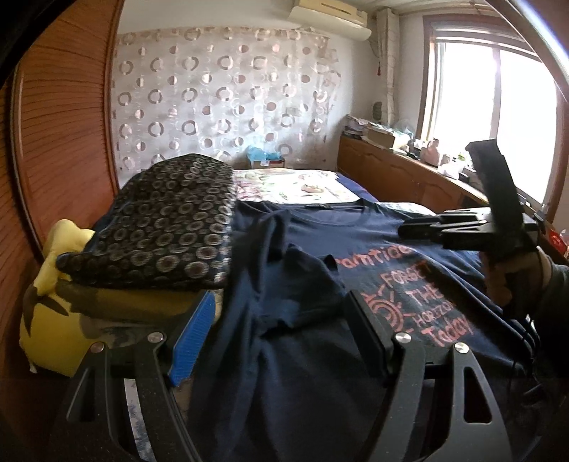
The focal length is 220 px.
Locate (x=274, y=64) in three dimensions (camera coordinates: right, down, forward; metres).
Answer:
(-0.044, -1.584, 1.522)

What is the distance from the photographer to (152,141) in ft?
5.209

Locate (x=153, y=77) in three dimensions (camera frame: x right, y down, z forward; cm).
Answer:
(-106.4, -138.6, 126.1)

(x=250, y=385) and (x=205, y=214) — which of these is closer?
(x=250, y=385)

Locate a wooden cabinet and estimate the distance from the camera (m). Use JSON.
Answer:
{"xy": [391, 178], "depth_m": 1.612}

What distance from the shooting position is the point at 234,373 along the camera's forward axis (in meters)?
0.132

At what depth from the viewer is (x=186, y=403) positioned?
0.384 ft

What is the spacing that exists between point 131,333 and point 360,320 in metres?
0.193

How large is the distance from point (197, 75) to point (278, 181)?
126.7cm

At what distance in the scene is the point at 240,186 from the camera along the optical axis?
1.171 metres

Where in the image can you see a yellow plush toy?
(53, 284)

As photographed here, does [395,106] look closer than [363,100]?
Yes

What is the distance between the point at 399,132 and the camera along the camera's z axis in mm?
1568

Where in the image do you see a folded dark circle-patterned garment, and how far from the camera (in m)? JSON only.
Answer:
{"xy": [160, 231], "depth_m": 0.188}

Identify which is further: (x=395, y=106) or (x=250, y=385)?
(x=395, y=106)

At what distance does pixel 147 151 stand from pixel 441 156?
252.6cm

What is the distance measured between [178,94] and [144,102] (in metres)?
0.313

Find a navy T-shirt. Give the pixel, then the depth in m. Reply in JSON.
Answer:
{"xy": [356, 249], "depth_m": 0.305}

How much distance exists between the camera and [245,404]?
0.386ft

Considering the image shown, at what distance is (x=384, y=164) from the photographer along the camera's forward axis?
5.427 ft

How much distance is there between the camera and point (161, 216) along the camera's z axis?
209mm
